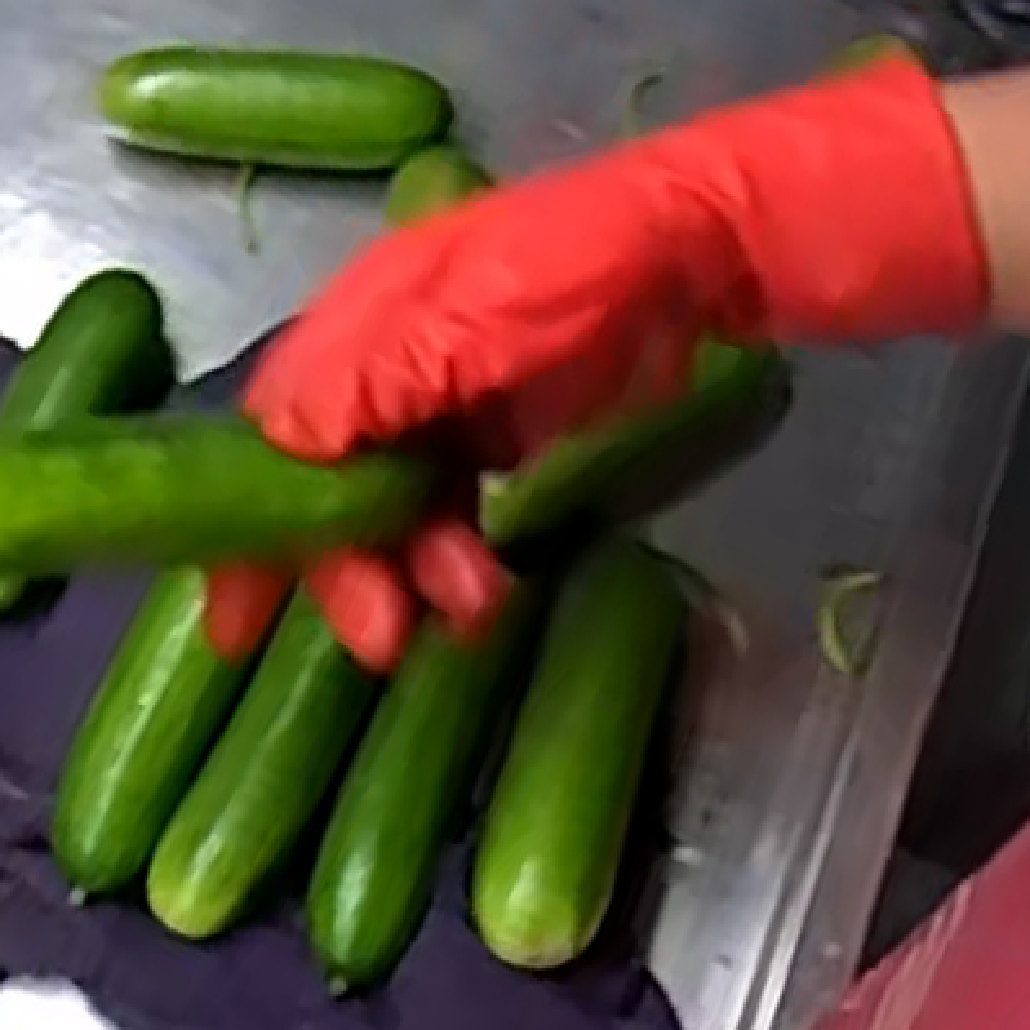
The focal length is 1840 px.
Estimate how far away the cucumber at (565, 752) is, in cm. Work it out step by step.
Endpoints: (636, 536), (517, 968)
Actual size ≈ 12.2 cm
Apparent size = √((636 − 517)² + (968 − 536)²) = 448 px
Depth = focal length × actual size / apparent size = 1840 × 12.2 / 448 = 50.1 cm
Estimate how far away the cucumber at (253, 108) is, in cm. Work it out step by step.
Endpoints: (95, 95), (453, 121)
Actual size ≈ 11.9 cm
Apparent size = √((453 − 95)² + (121 − 95)²) = 359 px
Depth = focal length × actual size / apparent size = 1840 × 11.9 / 359 = 61.0 cm
